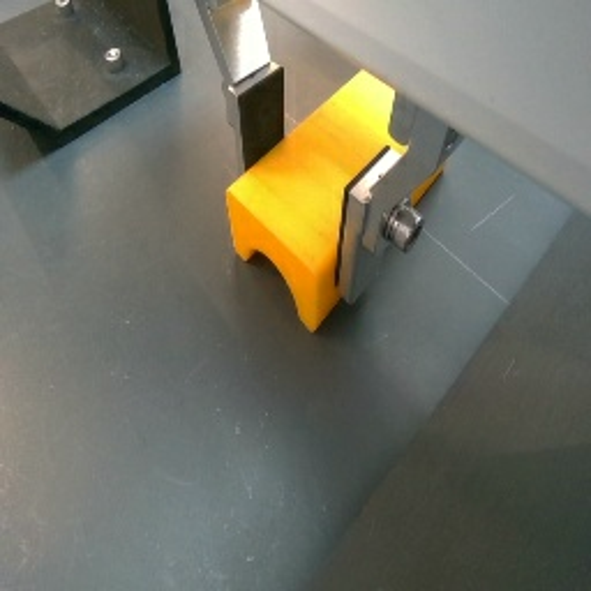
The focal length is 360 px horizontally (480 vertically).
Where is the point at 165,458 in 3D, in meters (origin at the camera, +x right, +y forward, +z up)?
(-0.042, 0.123, -0.042)

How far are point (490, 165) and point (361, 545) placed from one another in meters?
0.157

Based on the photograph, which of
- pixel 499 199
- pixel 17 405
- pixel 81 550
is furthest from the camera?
pixel 499 199

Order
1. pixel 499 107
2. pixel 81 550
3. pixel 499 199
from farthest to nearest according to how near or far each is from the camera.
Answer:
1. pixel 499 199
2. pixel 81 550
3. pixel 499 107

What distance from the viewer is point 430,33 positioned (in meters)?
0.065

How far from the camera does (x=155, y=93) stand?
217mm

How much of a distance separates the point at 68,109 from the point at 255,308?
14.7 centimetres

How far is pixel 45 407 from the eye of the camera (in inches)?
5.18

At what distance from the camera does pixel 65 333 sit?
14.5 centimetres

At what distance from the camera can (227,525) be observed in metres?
0.113

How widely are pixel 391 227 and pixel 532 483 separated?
64 millimetres

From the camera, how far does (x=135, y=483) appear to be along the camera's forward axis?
0.119 metres

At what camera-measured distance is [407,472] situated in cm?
10.7

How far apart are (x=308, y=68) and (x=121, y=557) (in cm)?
21.4

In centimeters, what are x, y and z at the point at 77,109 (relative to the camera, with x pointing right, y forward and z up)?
(-11.9, 20.1, 7.8)

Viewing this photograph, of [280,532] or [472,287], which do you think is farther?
[472,287]

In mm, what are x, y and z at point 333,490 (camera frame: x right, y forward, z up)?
(15, 117, -48)

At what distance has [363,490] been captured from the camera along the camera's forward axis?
0.117 m

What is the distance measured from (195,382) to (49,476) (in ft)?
0.173

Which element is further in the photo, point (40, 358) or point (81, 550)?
point (40, 358)

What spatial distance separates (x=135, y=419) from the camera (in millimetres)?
129

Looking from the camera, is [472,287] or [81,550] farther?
[472,287]

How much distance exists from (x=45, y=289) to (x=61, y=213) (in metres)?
0.035
